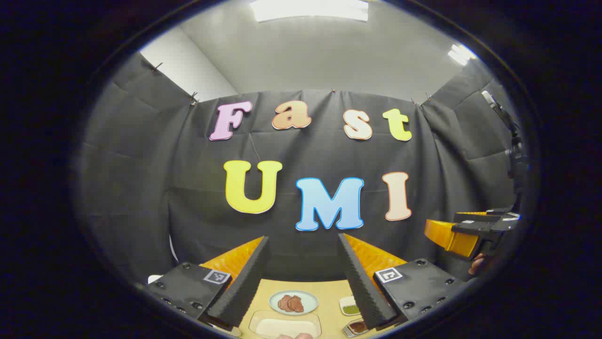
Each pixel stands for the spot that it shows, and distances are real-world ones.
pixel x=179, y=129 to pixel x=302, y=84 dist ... 2047 millimeters
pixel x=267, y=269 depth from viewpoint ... 684 millimeters
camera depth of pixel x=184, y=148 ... 892 millimeters
